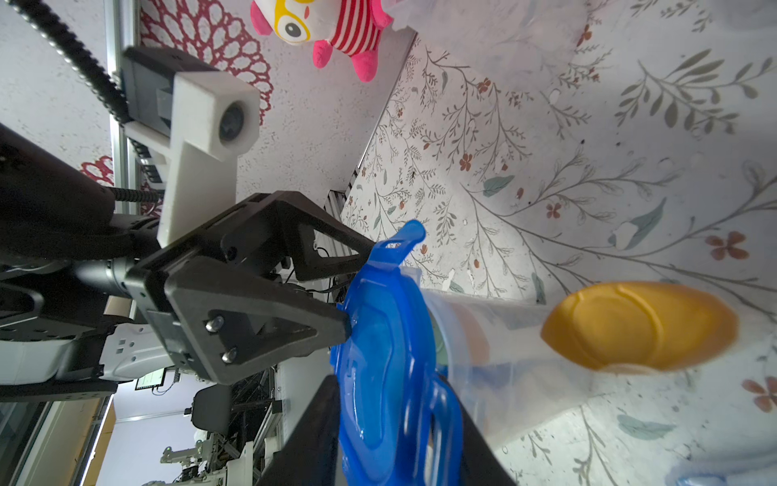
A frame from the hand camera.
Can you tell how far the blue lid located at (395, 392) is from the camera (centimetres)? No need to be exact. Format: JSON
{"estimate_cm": 10}
